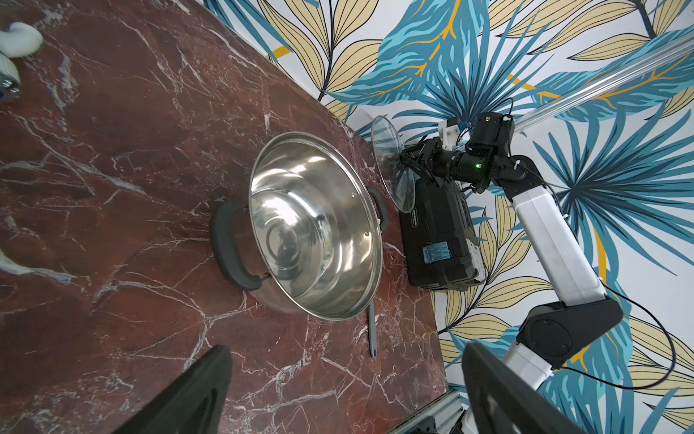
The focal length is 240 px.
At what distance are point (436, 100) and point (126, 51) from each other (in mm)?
707

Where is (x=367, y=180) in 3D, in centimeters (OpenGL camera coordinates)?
(6.3, 10.0, -72.9)

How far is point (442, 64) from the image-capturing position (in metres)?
0.635

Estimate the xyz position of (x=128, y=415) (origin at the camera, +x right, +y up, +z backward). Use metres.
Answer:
(-0.204, -0.174, -0.226)

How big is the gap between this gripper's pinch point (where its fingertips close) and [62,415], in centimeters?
27.5

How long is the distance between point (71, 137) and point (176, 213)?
0.117 meters

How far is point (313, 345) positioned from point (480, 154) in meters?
0.453

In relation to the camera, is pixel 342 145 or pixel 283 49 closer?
pixel 283 49

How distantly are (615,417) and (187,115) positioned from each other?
1.034 metres

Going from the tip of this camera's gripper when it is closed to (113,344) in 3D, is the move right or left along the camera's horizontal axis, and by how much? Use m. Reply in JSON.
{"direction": "left", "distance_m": 0.224}

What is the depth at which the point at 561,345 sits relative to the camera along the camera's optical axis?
37.4 centimetres

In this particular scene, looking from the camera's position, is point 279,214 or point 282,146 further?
point 279,214

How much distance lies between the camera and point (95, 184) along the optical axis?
258mm

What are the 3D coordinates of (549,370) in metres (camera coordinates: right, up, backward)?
(0.327, -0.233, -0.390)

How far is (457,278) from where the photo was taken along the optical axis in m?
0.653

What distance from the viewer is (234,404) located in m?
0.294

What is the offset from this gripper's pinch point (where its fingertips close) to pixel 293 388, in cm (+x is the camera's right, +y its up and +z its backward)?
(-7.8, -18.7, -26.1)

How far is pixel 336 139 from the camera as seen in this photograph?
66.2 centimetres

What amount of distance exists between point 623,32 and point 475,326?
82.0 cm

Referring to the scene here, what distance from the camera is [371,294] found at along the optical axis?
376 mm

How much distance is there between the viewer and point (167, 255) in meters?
0.287

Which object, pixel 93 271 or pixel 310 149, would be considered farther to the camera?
pixel 310 149

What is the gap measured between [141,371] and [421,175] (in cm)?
57.3

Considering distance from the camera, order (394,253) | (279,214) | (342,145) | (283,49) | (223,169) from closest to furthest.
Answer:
1. (223,169)
2. (279,214)
3. (283,49)
4. (342,145)
5. (394,253)

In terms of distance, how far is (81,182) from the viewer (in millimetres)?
250

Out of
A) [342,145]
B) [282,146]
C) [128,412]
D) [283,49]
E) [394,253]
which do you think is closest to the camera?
[128,412]

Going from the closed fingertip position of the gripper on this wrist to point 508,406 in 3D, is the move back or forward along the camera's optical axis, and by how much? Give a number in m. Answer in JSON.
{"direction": "back", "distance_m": 0.025}
